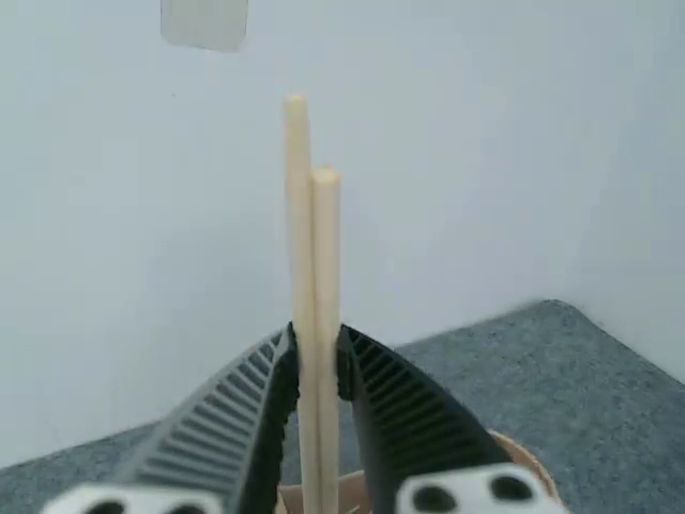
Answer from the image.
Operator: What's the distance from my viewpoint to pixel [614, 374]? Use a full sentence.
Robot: Along the camera's viewing axis, pixel [614, 374] is 59.2 centimeters out.
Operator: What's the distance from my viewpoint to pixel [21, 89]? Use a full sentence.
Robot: Along the camera's viewing axis, pixel [21, 89] is 28.5 centimeters out.
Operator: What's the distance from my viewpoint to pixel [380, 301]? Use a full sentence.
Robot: Along the camera's viewing axis, pixel [380, 301] is 54.1 centimeters out.
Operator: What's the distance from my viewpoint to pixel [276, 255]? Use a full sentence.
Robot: Along the camera's viewing axis, pixel [276, 255] is 43.9 centimeters out.
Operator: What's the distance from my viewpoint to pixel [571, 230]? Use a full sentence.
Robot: Along the camera's viewing axis, pixel [571, 230] is 66.8 centimeters out.
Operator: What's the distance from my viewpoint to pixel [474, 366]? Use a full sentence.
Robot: Along the camera's viewing axis, pixel [474, 366] is 57.7 centimeters out.
